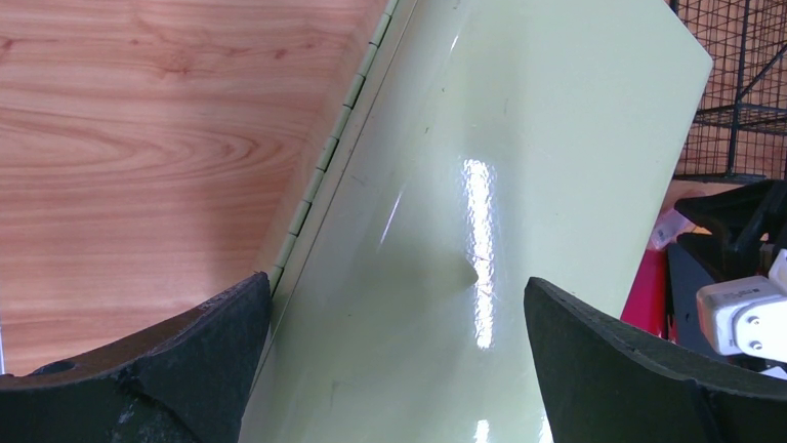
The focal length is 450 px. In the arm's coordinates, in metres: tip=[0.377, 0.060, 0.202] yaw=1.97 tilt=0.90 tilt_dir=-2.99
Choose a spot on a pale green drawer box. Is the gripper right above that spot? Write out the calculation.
Pale green drawer box: at (493, 188)
Where the gripper would land: (397, 285)
Gap right in the picture ≈ 0.034 m
Gap up in the picture ≈ 0.034 m
Picture right, in the arm's axes = (cos(yaw), sin(yaw)) = (cos(1.97), sin(1.97)) = (-0.389, 0.921)
Picture up, in the arm's axes = (-sin(yaw), cos(yaw)) = (-0.921, -0.389)
Move = gap right × picture right + gap up × picture up = 0.034 × (-0.389, 0.921) + 0.034 × (-0.921, -0.389) = (-0.045, 0.018) m
Target = tip + move = (0.377, 0.060) + (-0.045, 0.018) = (0.332, 0.078) m
Length of the move = √((-0.045)² + 0.018²) = 0.048 m
Lined up (within 0.02 m)? 0.048 ≥ 0.02, so no
